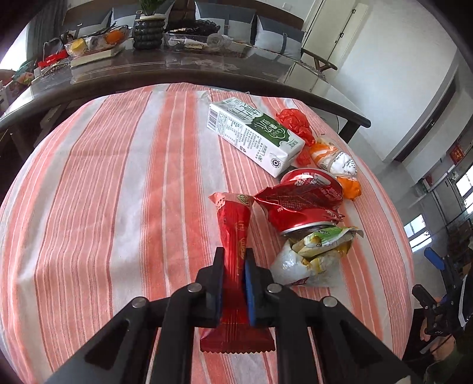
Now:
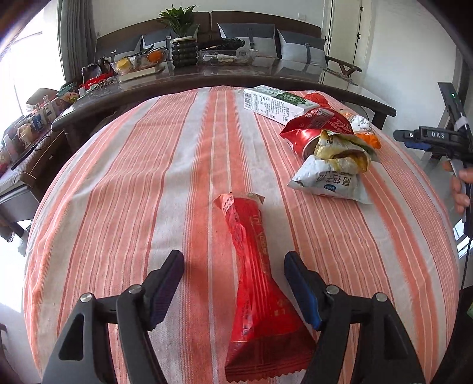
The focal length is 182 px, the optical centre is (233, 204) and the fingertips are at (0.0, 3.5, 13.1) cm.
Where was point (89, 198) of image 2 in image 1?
[35, 284]
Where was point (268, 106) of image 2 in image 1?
[240, 135]
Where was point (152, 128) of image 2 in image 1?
[89, 159]
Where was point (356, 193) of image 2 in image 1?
[331, 281]
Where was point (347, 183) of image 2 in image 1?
[323, 272]
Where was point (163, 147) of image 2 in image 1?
[102, 202]
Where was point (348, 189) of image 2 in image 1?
[323, 277]
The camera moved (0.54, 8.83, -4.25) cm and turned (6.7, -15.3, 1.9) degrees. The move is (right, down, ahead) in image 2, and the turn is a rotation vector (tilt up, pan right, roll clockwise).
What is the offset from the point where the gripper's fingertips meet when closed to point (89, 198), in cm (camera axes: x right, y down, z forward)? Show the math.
In image 1: (35, 284)
Lens distortion: too large to triangulate
Estimated depth ≈ 14.4 cm
Right of the camera ≈ -14.8 cm
Down from the camera ≈ -0.6 cm
Offset = (right, down, depth) - fingertips = (-14.8, -0.6, 14.4) - (0.0, 3.5, 13.1) = (-14.8, -4.1, 1.3) cm
Would closing now pinch that exact spot? no
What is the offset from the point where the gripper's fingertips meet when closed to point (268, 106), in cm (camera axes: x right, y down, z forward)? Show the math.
In image 1: (240, 135)
Lens distortion: too large to triangulate
Estimated depth ≈ 23.5 cm
Right of the camera ≈ 5.2 cm
Down from the camera ≈ -14.3 cm
Offset = (right, down, depth) - fingertips = (5.2, -14.3, 23.5) - (0.0, 3.5, 13.1) = (5.2, -17.8, 10.4) cm
Would closing now pinch that exact spot? no
